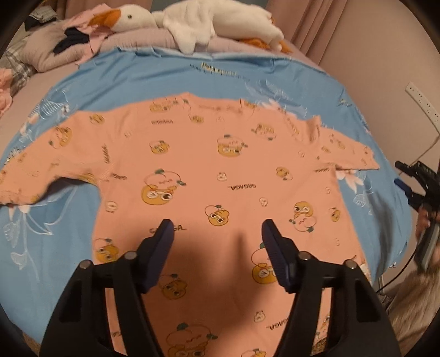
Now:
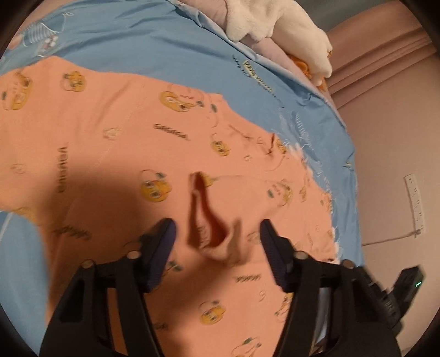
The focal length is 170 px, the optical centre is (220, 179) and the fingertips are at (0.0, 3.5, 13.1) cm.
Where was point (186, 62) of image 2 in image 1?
[158, 84]
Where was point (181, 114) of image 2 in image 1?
[165, 112]
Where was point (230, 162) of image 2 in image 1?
[207, 125]
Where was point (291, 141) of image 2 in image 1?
[263, 99]
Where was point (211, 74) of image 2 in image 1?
[179, 83]
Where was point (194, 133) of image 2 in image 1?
[176, 117]
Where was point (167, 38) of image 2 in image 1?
[140, 76]
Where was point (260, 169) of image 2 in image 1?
[234, 123]
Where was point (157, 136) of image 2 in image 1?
[154, 126]
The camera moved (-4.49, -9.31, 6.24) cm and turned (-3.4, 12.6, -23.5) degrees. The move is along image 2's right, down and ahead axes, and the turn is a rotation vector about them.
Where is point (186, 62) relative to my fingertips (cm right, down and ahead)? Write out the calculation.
In image 1: (158, 84)
Lens distortion: too large to triangulate
Depth ≈ 18.7 cm
Right of the camera ≈ -4.7 cm
Down from the camera ≈ -16.1 cm
From the fingertips = (right, down, depth) - fingertips = (-4.7, -16.1, 18.7) - (0.0, 3.5, 13.1) = (-4.7, -19.6, 5.6) cm
Between the fingers? no
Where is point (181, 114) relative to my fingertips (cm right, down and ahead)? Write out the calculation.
In image 1: (165, 112)
Lens distortion: too large to triangulate
Depth ≈ 15.5 cm
Right of the camera ≈ -3.8 cm
Down from the camera ≈ -6.4 cm
From the fingertips = (right, down, depth) - fingertips = (-3.8, -6.4, 15.5) - (0.0, 3.5, 13.1) = (-3.8, -9.9, 2.4) cm
Between the fingers? no
